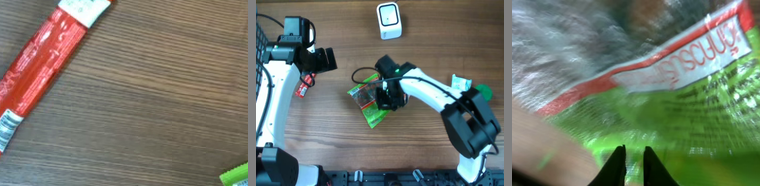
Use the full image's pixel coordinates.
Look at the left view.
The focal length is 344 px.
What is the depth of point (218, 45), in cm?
27.2
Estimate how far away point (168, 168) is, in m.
0.278
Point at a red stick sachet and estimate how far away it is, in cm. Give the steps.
Position in the image: (35, 63)
Endpoints: (20, 53), (54, 78)
Apparent span = sqrt((54 - 20)**2 + (78 - 53)**2) = 42 px
Actual span ~ 3.0 cm
Depth = focal length * actual span / apparent span = 344 * 3.0 / 42 = 24.6 cm
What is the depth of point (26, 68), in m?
0.248
